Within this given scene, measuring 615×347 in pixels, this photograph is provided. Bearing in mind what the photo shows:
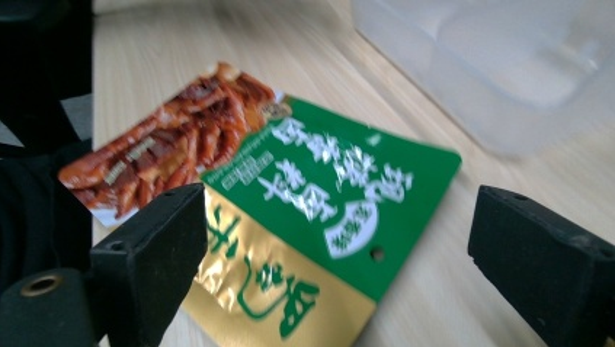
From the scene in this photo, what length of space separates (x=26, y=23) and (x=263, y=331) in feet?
1.226

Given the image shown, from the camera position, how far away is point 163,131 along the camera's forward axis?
237mm

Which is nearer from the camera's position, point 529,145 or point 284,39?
point 529,145

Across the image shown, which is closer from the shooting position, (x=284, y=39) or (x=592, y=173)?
(x=592, y=173)

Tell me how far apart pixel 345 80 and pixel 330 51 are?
48 mm

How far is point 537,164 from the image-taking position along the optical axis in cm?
20.1

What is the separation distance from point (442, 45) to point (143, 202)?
0.218m

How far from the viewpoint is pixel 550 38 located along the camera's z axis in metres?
0.269

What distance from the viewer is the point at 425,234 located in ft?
0.592

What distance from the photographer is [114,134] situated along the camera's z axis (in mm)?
262

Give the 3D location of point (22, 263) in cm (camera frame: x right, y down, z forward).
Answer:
(-21.3, 6.8, 23.4)

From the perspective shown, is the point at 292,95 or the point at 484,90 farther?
the point at 292,95

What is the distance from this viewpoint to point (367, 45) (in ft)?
0.989

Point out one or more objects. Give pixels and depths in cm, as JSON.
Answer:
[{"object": "green pouch", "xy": [290, 211], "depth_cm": 18.7}]

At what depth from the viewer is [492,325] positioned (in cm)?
14.9

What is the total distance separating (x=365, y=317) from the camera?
5.75 inches

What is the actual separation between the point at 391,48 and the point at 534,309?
0.237m

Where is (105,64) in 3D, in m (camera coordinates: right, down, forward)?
(-0.215, -0.116, 0.333)
